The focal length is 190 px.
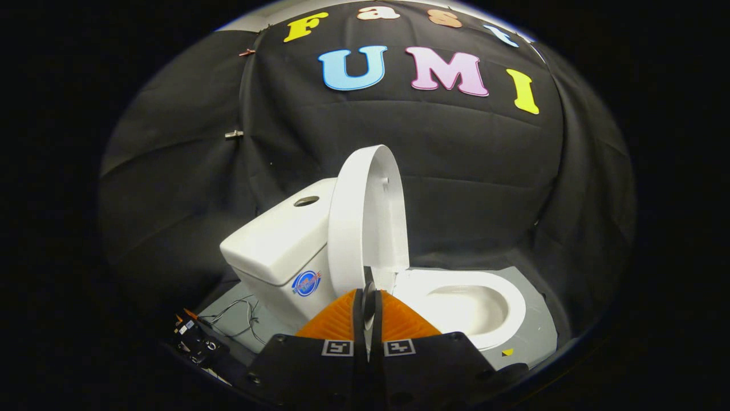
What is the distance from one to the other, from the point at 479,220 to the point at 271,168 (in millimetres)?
1169

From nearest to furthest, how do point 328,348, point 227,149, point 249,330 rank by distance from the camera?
point 328,348
point 249,330
point 227,149

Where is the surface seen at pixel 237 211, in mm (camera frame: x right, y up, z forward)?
(-787, 11, 901)

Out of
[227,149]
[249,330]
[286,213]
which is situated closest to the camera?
[286,213]

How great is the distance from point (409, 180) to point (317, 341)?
0.81 metres

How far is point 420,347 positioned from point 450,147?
817 mm

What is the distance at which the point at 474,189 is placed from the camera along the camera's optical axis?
77.1 cm

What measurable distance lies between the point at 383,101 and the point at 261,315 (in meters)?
1.25

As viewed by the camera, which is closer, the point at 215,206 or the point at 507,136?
the point at 507,136

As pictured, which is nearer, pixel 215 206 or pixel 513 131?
pixel 513 131

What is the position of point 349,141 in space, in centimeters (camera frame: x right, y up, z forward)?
(-9.5, 36.7, 77.4)

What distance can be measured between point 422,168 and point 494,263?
81.1 cm

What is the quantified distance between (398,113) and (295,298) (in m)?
0.80

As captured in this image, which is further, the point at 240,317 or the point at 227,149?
the point at 227,149

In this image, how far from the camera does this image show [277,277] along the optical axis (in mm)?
180

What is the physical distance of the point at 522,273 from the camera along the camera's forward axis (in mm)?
840

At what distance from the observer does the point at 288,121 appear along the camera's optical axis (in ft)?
2.50

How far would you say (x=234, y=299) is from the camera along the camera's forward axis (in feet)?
2.34

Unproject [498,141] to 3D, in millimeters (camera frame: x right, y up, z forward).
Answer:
(570, 368, 633)

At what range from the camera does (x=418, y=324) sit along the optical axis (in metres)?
0.09

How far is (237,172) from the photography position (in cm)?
84.6

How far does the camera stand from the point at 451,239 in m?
0.94

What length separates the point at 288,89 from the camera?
66.8 centimetres
